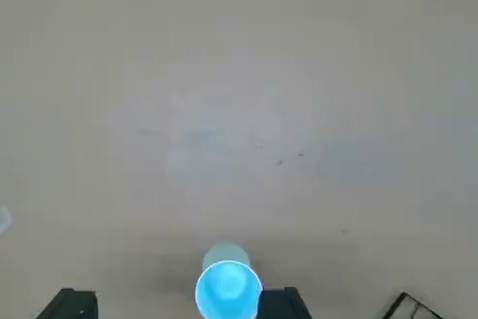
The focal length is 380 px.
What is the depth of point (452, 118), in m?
0.57
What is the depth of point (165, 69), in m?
0.59
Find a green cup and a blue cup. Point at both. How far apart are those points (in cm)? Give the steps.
Green cup: pixel (227, 252), depth ≈ 54.9 cm
Blue cup: pixel (229, 294), depth ≈ 52.1 cm
Difference across the image ≈ 5.1 cm
Depth difference = 54.9 - 52.1 = 2.8 cm
Total distance = sqrt(difference across the image^2 + depth difference^2) = sqrt(5.1^2 + 2.8^2) = 5.8 cm
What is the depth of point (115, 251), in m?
0.60
